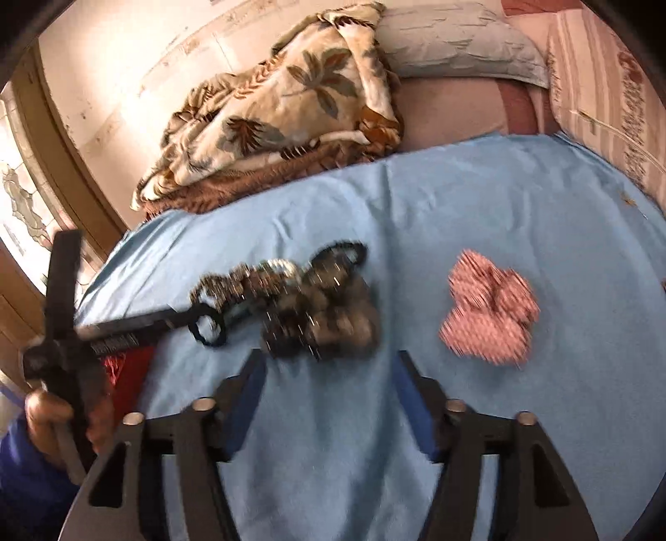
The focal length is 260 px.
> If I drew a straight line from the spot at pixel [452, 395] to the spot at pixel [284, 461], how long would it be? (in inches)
4.8 inches
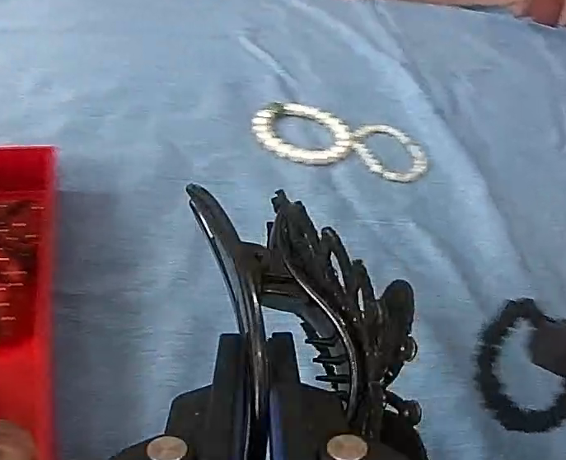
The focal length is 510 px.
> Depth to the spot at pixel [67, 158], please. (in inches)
12.1 inches
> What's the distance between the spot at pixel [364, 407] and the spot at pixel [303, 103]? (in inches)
12.8 inches
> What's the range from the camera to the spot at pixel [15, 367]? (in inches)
8.1 inches
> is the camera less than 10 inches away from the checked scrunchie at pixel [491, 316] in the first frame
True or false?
True
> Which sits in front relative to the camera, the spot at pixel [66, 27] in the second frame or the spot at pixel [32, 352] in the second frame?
The spot at pixel [32, 352] in the second frame
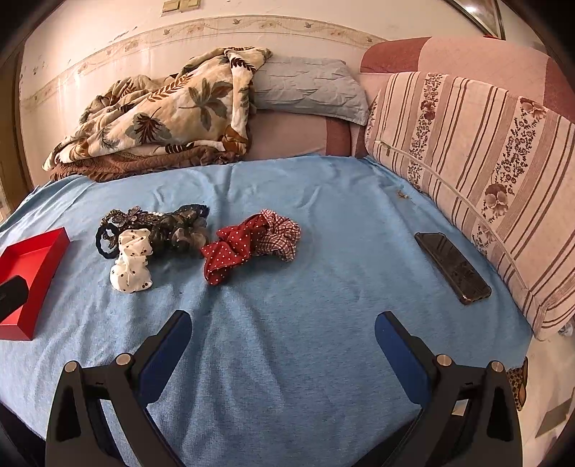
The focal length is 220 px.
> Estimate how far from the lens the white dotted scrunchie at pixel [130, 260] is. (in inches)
7.7 inches
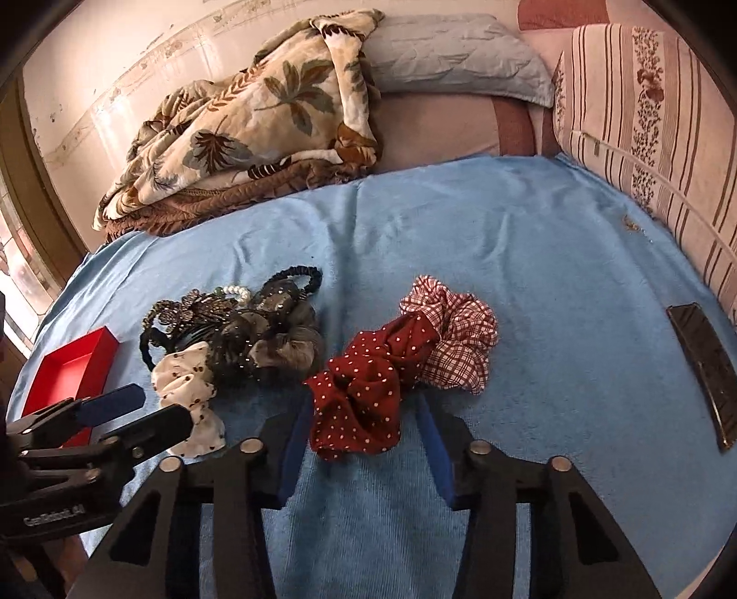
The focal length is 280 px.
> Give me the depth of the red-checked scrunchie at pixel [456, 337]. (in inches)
6.8 inches
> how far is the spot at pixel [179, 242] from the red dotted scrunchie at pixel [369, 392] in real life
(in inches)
21.0 inches
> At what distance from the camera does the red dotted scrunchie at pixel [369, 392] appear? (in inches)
4.6 inches
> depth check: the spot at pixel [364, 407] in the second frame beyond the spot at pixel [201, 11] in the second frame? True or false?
False
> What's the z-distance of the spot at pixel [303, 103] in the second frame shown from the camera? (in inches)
15.7 inches
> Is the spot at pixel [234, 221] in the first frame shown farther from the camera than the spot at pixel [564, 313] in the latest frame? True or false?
True
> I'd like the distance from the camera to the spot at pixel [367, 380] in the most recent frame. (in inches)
4.8 inches
